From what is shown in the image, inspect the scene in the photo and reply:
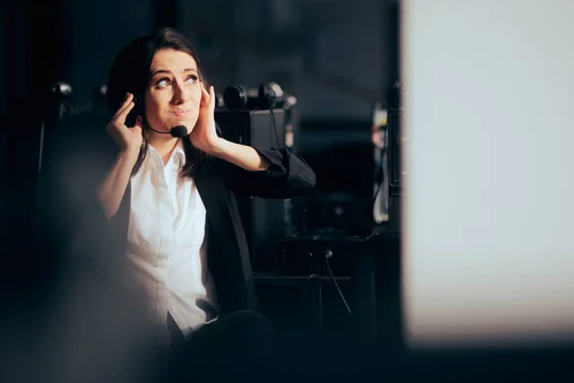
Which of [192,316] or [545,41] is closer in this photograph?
[192,316]

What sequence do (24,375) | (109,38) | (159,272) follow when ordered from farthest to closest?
(109,38) → (24,375) → (159,272)

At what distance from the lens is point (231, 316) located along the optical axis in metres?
2.04

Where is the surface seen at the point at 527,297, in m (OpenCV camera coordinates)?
(0.70, 0.31, 2.58)

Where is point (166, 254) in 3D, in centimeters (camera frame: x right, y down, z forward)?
(-28, 15, 203)

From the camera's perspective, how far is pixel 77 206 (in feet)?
6.77

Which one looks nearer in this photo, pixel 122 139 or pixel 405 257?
pixel 122 139

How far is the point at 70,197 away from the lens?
6.79ft

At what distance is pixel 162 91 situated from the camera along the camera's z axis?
206 centimetres

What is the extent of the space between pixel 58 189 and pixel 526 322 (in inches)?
55.5

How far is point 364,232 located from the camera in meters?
2.53

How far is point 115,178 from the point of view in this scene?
2042 millimetres

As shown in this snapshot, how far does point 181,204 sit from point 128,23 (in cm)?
242

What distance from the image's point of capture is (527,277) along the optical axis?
8.40 feet

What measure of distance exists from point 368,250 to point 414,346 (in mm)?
394

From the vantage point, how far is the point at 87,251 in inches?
81.5

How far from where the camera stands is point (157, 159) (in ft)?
6.79

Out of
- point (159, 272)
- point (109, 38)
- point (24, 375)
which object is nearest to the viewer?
point (159, 272)

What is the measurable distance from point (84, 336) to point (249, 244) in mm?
485

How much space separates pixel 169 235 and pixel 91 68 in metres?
2.40

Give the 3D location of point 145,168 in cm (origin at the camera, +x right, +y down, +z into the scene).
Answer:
(-33, -5, 207)

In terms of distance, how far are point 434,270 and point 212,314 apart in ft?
2.61

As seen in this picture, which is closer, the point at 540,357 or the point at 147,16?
the point at 540,357
